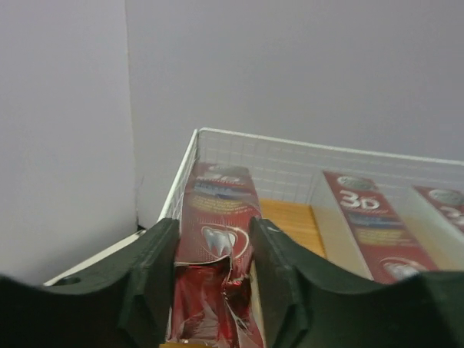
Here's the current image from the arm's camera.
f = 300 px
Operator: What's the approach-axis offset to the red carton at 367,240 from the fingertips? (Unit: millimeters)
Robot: Close to 28 mm.
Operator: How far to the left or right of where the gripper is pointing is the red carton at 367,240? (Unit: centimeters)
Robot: Roughly 11.4 cm to the right.
